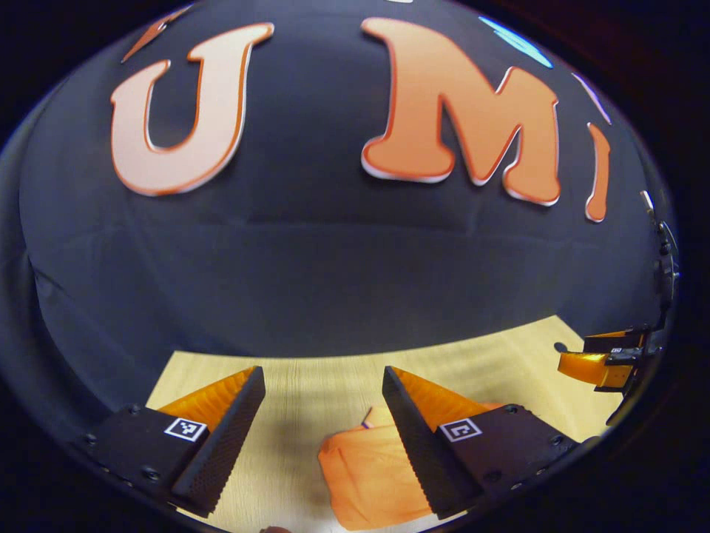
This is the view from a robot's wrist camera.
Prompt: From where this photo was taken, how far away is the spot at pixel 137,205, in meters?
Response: roughly 0.247 m

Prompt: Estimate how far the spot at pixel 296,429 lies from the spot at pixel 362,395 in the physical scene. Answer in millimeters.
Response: roughly 142 mm

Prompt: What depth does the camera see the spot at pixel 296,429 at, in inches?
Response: roughly 11.9 in

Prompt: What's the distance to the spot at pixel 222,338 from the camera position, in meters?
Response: roughly 0.402 m

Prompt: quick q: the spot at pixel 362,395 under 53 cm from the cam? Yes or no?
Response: yes

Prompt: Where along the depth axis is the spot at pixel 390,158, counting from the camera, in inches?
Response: roughly 10.3 in

